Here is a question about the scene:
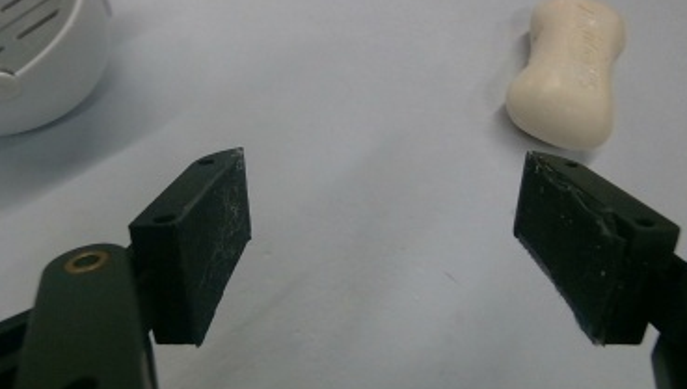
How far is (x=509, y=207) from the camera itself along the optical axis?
18.3 centimetres

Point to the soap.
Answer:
(570, 69)

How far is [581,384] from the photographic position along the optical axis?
15.4cm

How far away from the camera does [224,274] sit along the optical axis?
0.299 ft

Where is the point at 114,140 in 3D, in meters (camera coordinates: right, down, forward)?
(-0.099, -0.024, 0.178)

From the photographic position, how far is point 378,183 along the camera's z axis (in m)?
0.182

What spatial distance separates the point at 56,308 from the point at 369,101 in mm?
162

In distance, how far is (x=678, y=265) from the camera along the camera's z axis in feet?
0.224

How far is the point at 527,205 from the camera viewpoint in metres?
0.100

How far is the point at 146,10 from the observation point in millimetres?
210

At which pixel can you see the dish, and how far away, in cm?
[21,51], 14.4 cm

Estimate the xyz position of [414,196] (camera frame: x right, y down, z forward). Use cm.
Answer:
(3.2, 0.1, 18.1)

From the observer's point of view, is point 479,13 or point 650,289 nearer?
point 650,289

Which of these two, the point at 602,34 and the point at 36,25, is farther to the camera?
the point at 602,34

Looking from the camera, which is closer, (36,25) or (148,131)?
(36,25)

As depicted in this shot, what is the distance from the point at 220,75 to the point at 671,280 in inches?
7.44

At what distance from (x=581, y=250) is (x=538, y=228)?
0.052ft

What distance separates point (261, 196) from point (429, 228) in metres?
0.073

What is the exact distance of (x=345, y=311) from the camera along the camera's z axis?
0.515 ft
